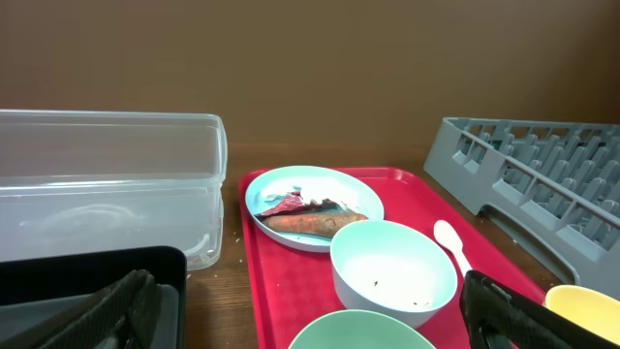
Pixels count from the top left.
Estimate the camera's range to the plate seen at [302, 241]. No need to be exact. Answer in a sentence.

The camera is 15 in from the plate.

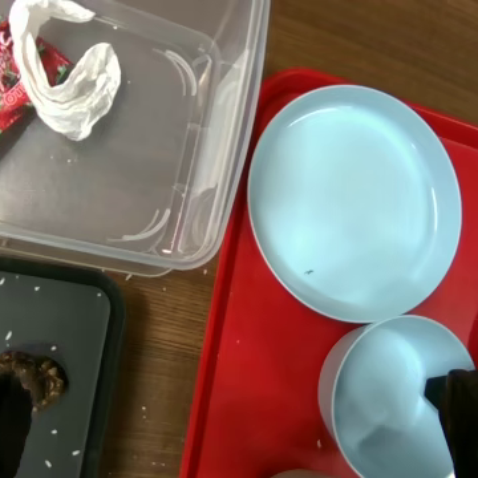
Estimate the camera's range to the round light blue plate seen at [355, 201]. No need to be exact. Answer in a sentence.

The camera is 14 in from the round light blue plate seen at [355, 201].

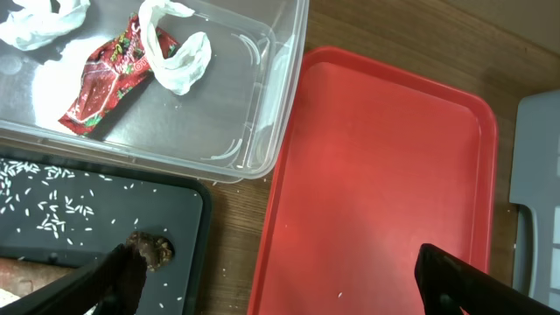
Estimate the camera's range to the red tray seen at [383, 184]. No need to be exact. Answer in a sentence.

The camera is 14 in from the red tray.

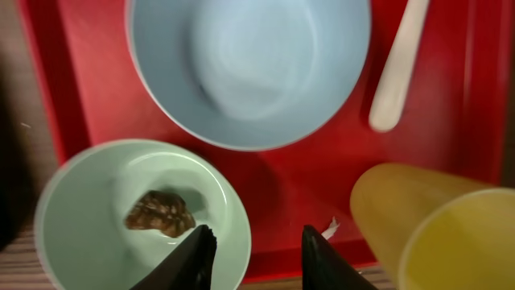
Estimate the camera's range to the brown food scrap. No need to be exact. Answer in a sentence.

The camera is 7 in from the brown food scrap.

